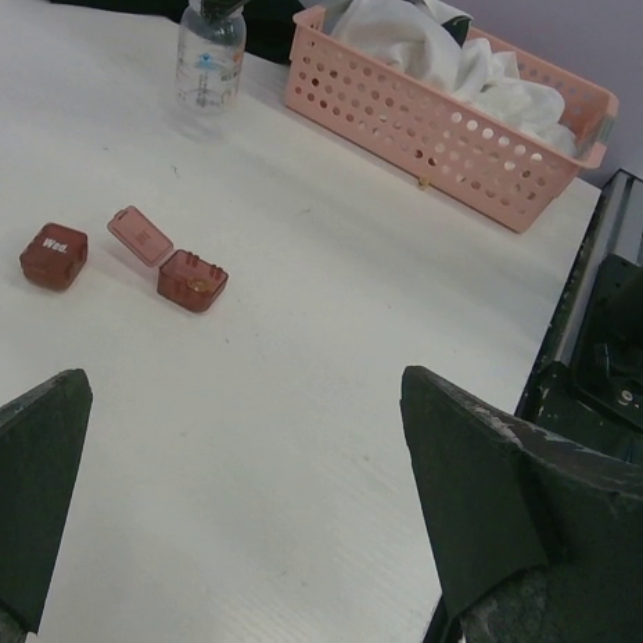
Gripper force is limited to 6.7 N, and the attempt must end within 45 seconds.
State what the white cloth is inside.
The pink basket
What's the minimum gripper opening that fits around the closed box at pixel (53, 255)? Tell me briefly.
Somewhere near 3.3 cm.
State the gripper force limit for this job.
The gripper force limit is 6.7 N.
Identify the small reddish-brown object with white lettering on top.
It is a closed pill box compartment marked "Wed."
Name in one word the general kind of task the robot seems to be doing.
Manipulation
